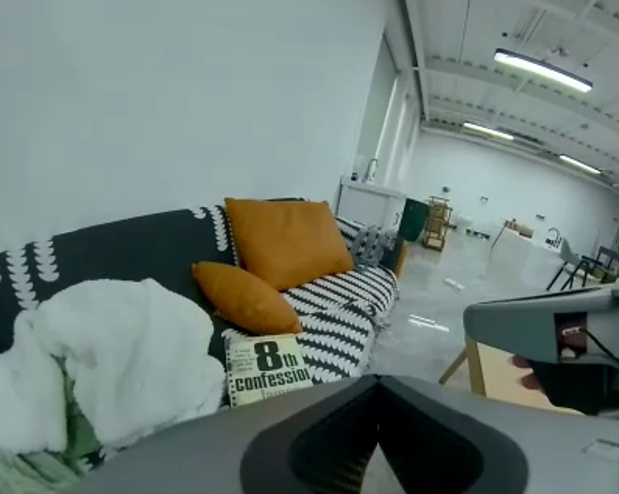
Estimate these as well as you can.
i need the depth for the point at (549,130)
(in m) 2.90m.
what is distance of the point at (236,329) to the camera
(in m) 0.65m.
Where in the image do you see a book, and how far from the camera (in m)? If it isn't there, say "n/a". (268,368), 0.48m
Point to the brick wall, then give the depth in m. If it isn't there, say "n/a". n/a
